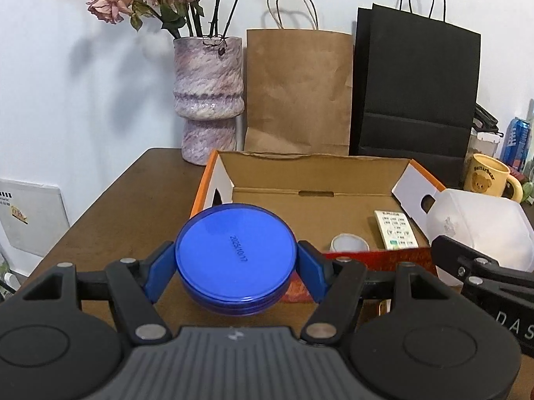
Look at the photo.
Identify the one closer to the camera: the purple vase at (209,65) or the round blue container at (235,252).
The round blue container is nearer the lens.
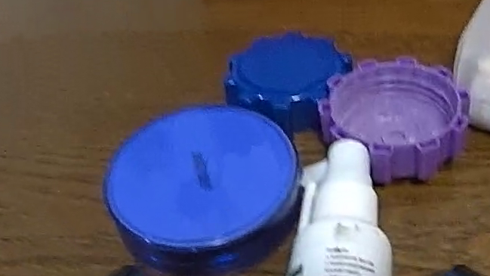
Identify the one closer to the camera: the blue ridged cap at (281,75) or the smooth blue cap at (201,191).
The smooth blue cap is nearer the lens.
